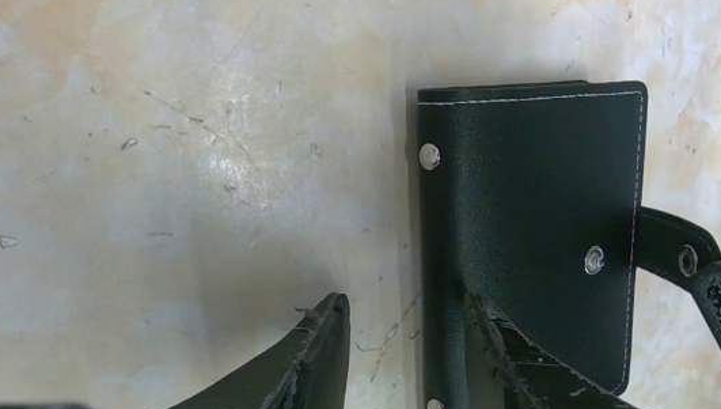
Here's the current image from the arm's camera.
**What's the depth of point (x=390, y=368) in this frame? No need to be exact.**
About 17 cm.

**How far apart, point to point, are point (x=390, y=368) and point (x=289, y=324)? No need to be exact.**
About 4 cm.

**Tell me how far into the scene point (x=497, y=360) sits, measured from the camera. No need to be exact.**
About 10 cm.

